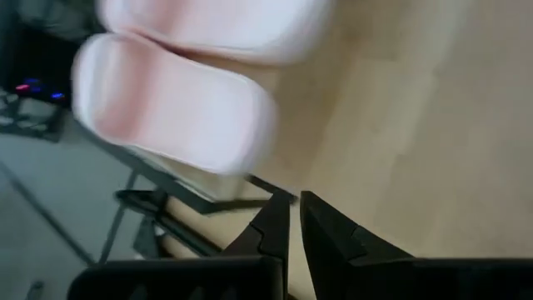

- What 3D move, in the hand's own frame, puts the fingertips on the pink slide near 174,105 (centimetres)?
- 9.0 cm to the left / 1.5 cm up / 13.1 cm forward
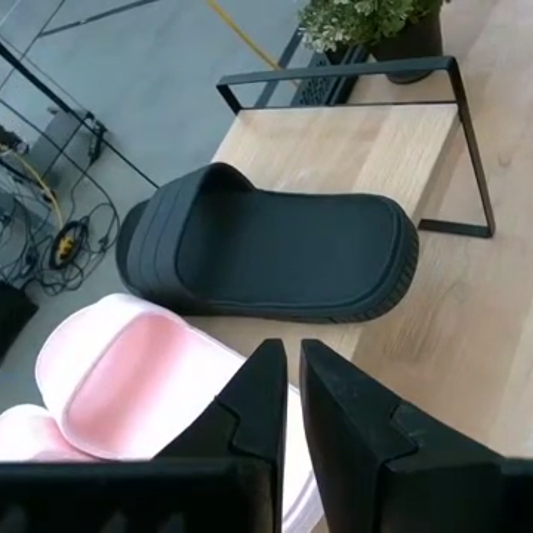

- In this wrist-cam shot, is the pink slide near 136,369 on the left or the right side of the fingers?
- left
